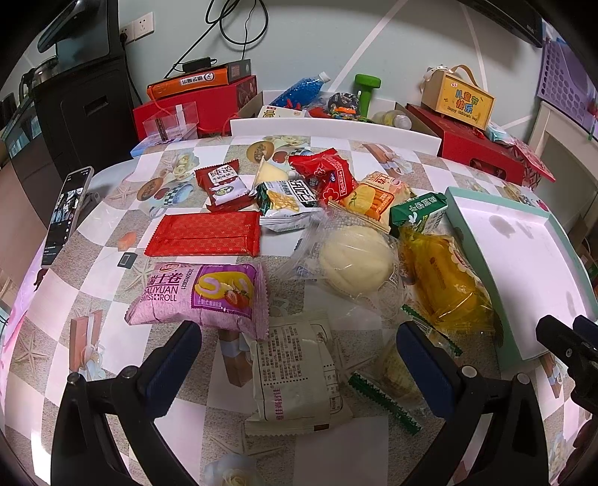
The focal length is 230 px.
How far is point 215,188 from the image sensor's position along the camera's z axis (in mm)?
230

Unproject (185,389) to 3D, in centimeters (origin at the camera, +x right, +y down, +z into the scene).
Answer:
(-8.0, 9.3, 12.9)

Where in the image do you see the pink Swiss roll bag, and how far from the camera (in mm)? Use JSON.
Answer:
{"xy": [202, 295], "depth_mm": 135}

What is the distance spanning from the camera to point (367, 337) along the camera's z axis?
15.8 centimetres

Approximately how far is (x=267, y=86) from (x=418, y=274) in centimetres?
66.2

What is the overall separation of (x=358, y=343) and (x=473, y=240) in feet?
0.538

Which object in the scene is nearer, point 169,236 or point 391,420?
point 391,420

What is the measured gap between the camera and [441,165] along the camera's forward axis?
0.321m

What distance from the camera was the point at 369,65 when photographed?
0.461 meters

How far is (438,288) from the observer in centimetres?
15.4

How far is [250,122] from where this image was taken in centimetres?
35.5

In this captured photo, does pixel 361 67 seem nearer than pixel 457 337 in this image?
No

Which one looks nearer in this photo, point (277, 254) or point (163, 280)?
point (163, 280)

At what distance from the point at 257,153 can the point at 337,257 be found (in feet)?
0.722

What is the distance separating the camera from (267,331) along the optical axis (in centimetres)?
13.9

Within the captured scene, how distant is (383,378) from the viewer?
12.6cm

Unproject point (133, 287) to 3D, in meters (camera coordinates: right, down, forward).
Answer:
(-0.157, 0.029, 0.178)

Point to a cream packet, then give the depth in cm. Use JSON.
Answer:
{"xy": [295, 378], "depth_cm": 12.4}

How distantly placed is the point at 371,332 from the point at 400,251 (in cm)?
8.5
